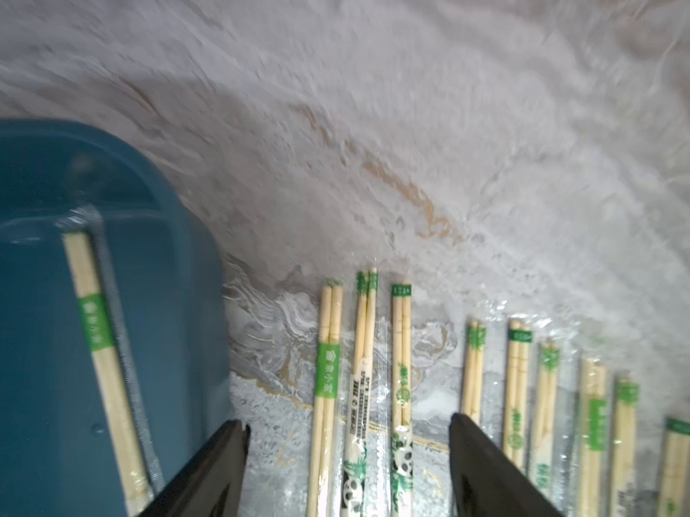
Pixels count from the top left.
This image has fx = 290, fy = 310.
The TCP reaches the shallow dark teal plastic tray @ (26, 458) after a tool-frame translation of 165 millimeters to the left, 63 millimeters down and 29 millimeters forward.
